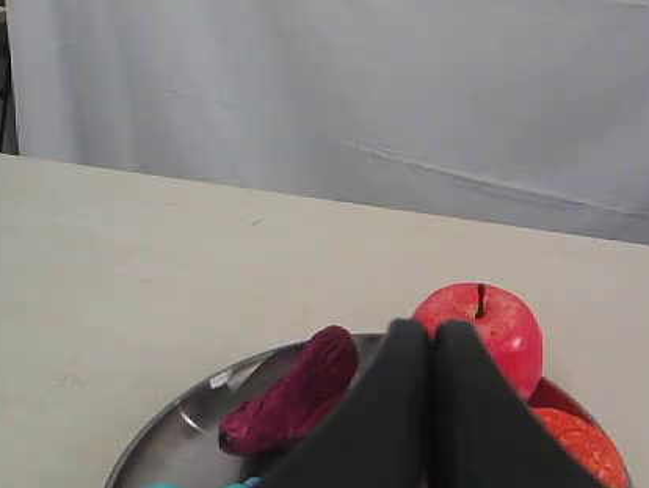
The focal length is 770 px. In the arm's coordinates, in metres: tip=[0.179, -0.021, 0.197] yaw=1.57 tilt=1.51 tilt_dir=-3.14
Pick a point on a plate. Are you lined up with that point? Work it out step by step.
Plate: at (173, 426)
Spot straight below the gripper: below the image
Gap right in the image ≈ -0.142 m
Gap up in the image ≈ 0.249 m
Image right, in the arm's axes = (cos(yaw), sin(yaw)) = (cos(1.57), sin(1.57)) = (0.001, 1.000)
Image up, in the arm's axes = (-sin(yaw), cos(yaw)) = (-1.000, 0.001)
Move = gap right · image right + gap up · image up = -0.142 · (0.001, 1.000) + 0.249 · (-1.000, 0.001) = (-0.249, -0.142) m
New position = tip + move = (0.179, -0.021) + (-0.249, -0.142) = (-0.070, -0.163) m
Distance to move = √((-0.249)² + (-0.142)²) = 0.287 m
Lined up (within 0.02 m)? 0.287 ≥ 0.02, so no
